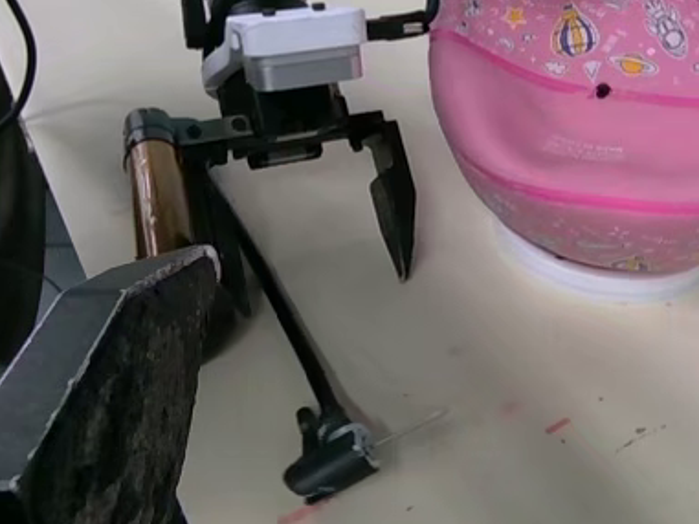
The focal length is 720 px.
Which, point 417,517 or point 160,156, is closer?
point 417,517

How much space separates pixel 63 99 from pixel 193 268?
408 mm

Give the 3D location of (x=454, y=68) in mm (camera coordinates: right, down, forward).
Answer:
(44, -81, 292)

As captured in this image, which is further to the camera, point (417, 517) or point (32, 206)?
point (32, 206)

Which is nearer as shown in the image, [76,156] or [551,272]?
[551,272]

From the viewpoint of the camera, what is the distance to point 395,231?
1.072ft

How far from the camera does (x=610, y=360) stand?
281 mm

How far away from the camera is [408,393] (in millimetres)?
275

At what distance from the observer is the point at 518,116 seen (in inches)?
11.35

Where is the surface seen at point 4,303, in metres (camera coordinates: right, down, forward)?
(-0.372, 0.043, 0.795)

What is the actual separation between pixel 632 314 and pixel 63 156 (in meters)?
0.315

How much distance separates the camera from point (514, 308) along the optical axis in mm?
304

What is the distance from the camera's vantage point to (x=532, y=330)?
294mm

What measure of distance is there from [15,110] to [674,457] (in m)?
0.415

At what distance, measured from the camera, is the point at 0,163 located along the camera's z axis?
2.496ft

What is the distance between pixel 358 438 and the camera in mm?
249

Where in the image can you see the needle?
(404, 427)

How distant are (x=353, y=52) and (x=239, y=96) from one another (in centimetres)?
6.7
